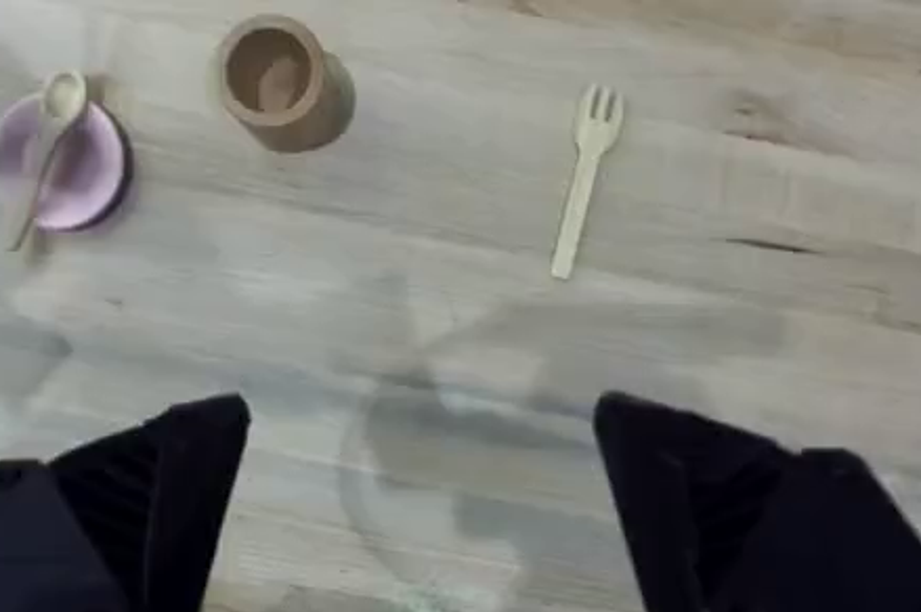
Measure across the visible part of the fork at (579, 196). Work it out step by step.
Actual size ≈ 11.4 cm
Edges: (559, 279), (607, 86)
Size in pixels = sqrt((607 - 559)^2 + (279 - 86)^2) = 199 px
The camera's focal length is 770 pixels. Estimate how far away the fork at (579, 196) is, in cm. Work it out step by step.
Depth = focal length * actual size / size in pixels = 770 * 11.4 / 199 = 44.1 cm
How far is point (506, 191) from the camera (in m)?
0.449
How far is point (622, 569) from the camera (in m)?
0.459
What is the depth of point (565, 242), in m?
0.446
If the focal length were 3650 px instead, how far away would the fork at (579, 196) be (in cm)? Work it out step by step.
Depth = focal length * actual size / size in pixels = 3650 * 11.4 / 199 = 209.1 cm
